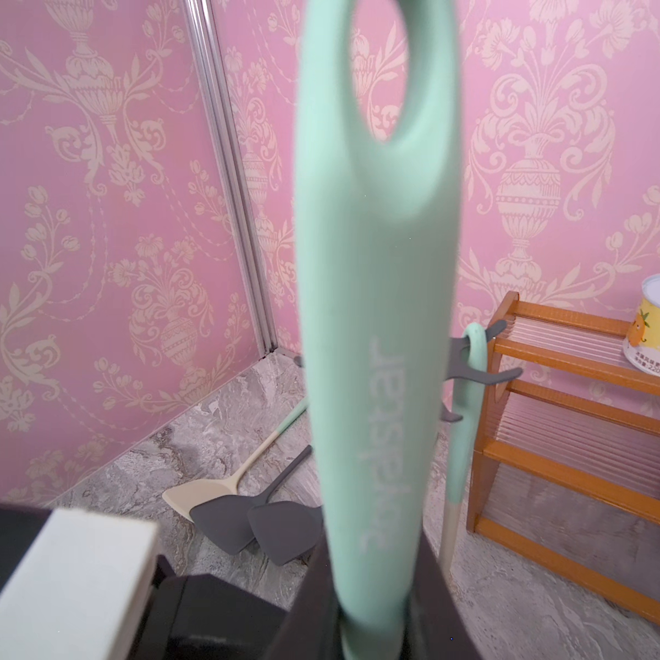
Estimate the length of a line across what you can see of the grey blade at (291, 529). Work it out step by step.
True size ≈ 8.1 cm
Opposite edges: (279, 501), (302, 553)
Size in the image = √((302 − 279)² + (553 − 501)²) = 57 px
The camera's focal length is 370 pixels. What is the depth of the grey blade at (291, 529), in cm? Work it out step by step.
Distance = focal length × true size ÷ size in the image = 370 × 8.1 ÷ 57 = 52.6 cm
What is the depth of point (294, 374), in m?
0.851
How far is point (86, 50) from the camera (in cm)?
56.1
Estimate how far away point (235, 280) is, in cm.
87.6
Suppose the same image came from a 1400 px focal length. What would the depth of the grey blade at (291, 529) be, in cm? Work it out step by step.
Distance = focal length × true size ÷ size in the image = 1400 × 8.1 ÷ 57 = 198.9 cm
